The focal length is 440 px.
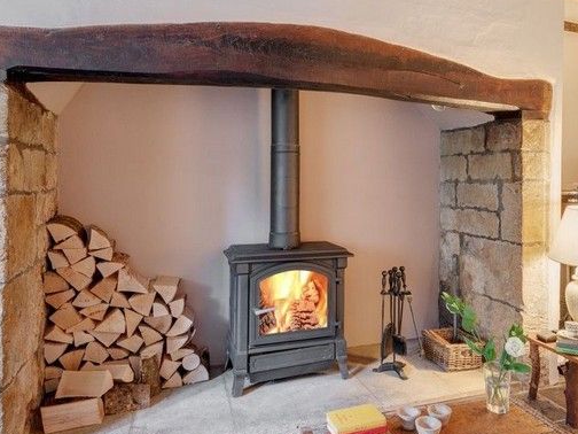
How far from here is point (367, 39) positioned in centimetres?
209

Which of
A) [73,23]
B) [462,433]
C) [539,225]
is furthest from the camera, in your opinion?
[539,225]

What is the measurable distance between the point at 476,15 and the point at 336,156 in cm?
130

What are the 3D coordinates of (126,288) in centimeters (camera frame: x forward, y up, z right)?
(264, -40, -89)

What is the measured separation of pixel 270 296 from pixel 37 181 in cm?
133

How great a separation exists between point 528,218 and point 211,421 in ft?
6.70

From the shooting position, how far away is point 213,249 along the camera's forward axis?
3037 mm

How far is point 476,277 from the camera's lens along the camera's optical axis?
9.47 feet

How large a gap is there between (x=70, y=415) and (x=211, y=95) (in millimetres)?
1943

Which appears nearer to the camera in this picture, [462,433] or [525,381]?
[462,433]

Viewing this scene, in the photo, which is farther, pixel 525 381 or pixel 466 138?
pixel 466 138

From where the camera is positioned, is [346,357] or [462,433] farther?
[346,357]

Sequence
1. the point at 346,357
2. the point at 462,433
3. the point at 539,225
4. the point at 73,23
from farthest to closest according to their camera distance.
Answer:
the point at 346,357
the point at 539,225
the point at 73,23
the point at 462,433

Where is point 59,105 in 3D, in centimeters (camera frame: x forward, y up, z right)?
(262, 61, -124)

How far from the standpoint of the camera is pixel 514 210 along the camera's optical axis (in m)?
2.49

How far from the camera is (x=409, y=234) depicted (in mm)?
3328

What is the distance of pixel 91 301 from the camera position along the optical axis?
2.58 m

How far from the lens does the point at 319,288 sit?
2.79 m

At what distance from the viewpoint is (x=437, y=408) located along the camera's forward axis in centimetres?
151

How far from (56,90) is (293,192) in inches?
52.2

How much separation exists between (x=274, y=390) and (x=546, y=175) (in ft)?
6.66

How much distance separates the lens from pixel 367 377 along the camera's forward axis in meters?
2.72

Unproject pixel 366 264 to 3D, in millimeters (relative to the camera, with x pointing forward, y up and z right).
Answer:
(3277, -355, 588)
